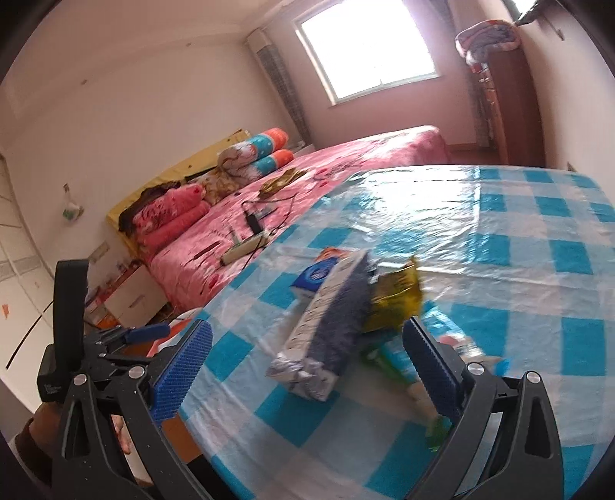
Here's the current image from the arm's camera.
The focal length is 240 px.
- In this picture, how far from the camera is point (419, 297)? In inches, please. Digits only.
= 6.3
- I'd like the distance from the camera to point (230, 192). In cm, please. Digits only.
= 204.7
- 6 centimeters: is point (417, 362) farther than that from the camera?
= yes
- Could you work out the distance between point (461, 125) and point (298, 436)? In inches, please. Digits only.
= 110.2
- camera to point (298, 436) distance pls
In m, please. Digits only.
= 0.140
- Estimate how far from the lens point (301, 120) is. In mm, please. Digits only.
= 2900
